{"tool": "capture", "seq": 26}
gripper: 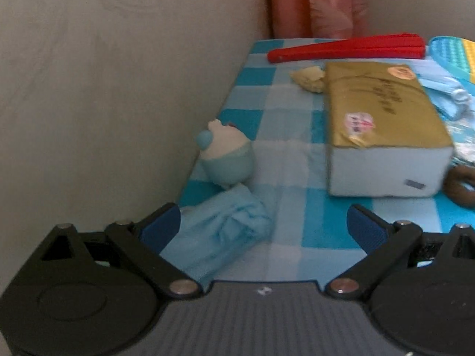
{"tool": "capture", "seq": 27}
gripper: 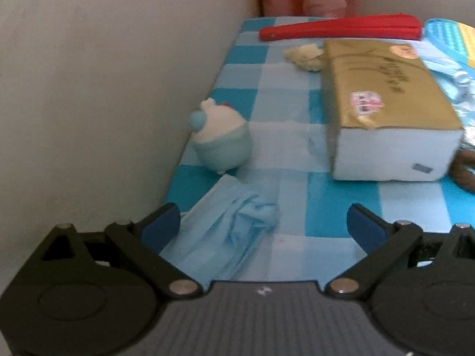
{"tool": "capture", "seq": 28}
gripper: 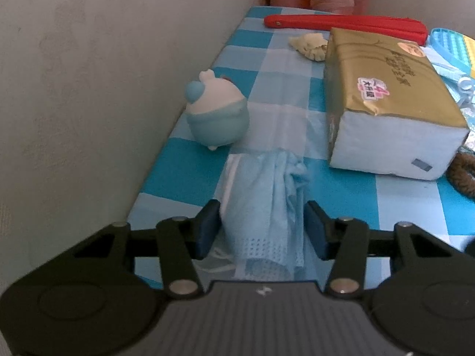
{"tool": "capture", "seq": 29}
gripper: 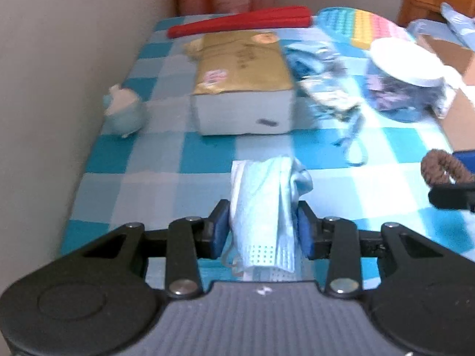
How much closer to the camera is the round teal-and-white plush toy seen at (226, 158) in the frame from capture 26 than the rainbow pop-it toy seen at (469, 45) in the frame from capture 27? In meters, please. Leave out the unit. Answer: 0.148
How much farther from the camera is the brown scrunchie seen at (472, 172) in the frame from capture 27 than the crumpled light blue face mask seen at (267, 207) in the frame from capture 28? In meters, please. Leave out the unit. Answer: 0.061
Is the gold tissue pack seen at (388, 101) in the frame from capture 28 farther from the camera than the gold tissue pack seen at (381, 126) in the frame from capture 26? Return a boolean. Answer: false
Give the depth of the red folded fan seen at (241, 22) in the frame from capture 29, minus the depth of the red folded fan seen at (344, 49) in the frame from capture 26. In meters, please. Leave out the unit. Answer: 0.063
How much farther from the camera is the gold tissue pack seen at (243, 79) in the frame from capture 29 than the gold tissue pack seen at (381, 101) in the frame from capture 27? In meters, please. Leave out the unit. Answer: 0.079
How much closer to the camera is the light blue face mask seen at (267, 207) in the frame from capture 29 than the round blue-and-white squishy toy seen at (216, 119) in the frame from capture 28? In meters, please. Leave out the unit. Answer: 0.057
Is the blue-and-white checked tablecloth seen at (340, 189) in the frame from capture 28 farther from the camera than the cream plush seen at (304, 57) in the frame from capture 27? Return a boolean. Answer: false
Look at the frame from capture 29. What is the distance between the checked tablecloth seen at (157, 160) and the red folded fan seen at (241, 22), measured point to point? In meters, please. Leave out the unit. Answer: 0.325
